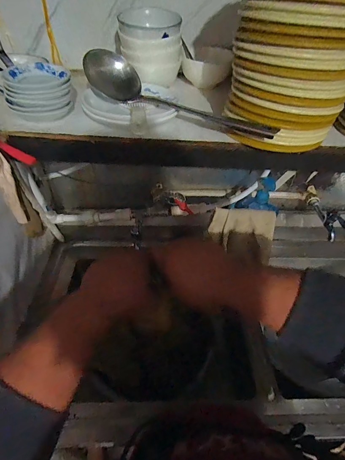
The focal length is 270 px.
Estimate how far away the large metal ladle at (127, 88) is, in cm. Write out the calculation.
Opposite edges: (87, 51), (272, 138)
Real size ≈ 31.7 cm
Apparent size = √((272 - 87)² + (138 - 51)²) = 204 px
Distance from the camera = focal length · real size / apparent size = 270 · 31.7 / 204 = 42.0 cm
